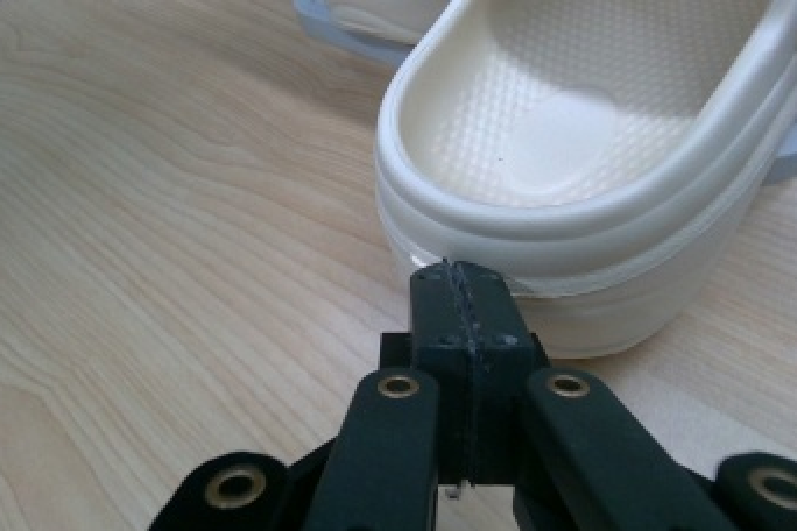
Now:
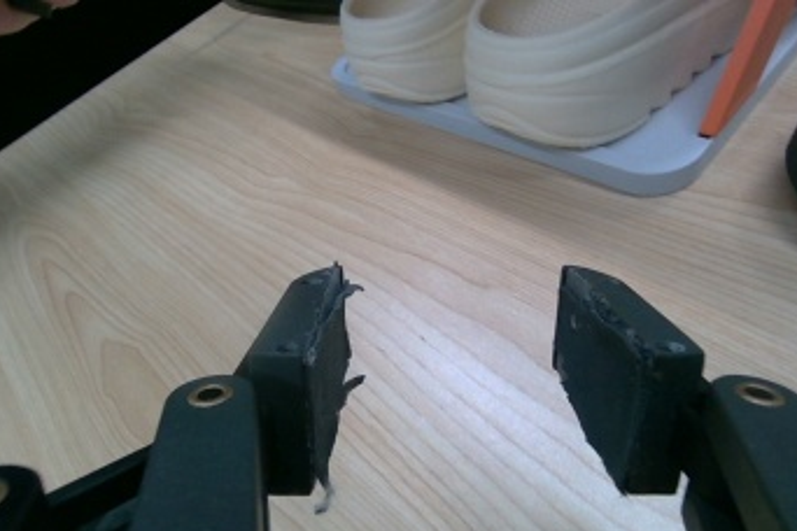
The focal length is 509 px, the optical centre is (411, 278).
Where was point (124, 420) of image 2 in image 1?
[21, 509]
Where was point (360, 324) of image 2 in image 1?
[358, 368]
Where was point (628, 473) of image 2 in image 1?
on the gripper
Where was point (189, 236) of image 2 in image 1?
[110, 228]
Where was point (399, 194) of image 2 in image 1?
hidden
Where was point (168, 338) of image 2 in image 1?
[85, 382]
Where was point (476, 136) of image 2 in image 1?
hidden
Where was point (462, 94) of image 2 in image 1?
hidden
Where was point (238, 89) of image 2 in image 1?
[169, 23]
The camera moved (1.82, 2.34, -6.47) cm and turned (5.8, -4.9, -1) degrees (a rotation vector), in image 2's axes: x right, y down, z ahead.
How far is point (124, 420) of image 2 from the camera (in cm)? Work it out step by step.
Same point in image 1: (21, 509)
Lens distortion: small
With the camera's turn undone = (21, 509) rotated by (-5.8, 4.9, 1) degrees = (64, 551)
Parallax in y = 551 - 420 = 131 px
Pixels from centre = 551 - 278 = 273 px
Depth = (focal length · move down - pixels from centre · move ahead) / parallax = (509 · 2.34 - 273 · (-6.47)) / 131 = (1191.06 - (-1766.31)) / 131 = 2957.37 / 131 = 22.6 cm
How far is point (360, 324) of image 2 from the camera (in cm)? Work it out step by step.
Same point in image 1: (358, 368)
Lens distortion: small
With the camera's turn undone = (358, 368) rotated by (-5.8, 4.9, 1) degrees = (399, 421)
Parallax in y = 421 - 324 = 97 px
Pixels from centre = 421 - 278 = 143 px
Depth = (focal length · move down - pixels from centre · move ahead) / parallax = (509 · 2.34 - 143 · (-6.47)) / 97 = (1191.06 - (-925.21)) / 97 = 2116.27 / 97 = 21.8 cm
